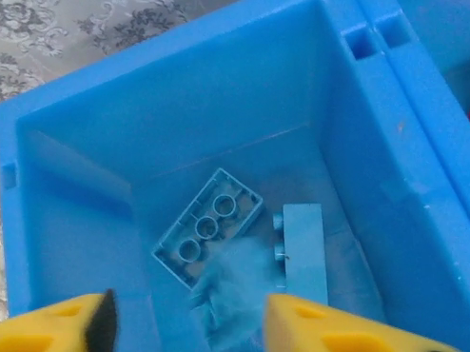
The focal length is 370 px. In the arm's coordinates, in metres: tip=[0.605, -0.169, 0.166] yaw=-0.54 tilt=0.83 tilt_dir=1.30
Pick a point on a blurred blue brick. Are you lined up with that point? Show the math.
Blurred blue brick: at (239, 287)
Where the gripper would land if it went straight down: (246, 311)
Error right in the image ≈ -0.003 m
Error up in the image ≈ 0.011 m
Image right, in the arm's axes = (cos(yaw), sin(yaw)) = (cos(-0.54), sin(-0.54)) = (0.858, -0.514)
Image up, in the arm's axes = (-sin(yaw), cos(yaw)) = (0.514, 0.858)
Move = error right × image right + error up × image up = -0.003 × (0.858, -0.514) + 0.011 × (0.514, 0.858) = (0.003, 0.011) m
Target = tip + move = (0.605, -0.169) + (0.003, 0.011) = (0.608, -0.158) m
Length of the move = √(0.003² + 0.011²) = 0.011 m
Lined up (within 0.02 m)? 0.011 < 0.02, so yes
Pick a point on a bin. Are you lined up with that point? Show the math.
Bin: at (14, 144)
Where the gripper would land if it went straight down: (246, 311)
Error right in the image ≈ -0.082 m
Error up in the image ≈ 0.066 m
Image right, in the arm's axes = (cos(yaw), sin(yaw)) = (cos(-0.54), sin(-0.54)) = (0.858, -0.514)
Image up, in the arm's axes = (-sin(yaw), cos(yaw)) = (0.514, 0.858)
Move = error right × image right + error up × image up = -0.082 × (0.858, -0.514) + 0.066 × (0.514, 0.858) = (-0.036, 0.099) m
Target = tip + move = (0.605, -0.169) + (-0.036, 0.099) = (0.569, -0.070) m
Length of the move = √((-0.036)² + 0.099²) = 0.105 m
Lined up (within 0.02 m)? 0.105 ≥ 0.02, so no
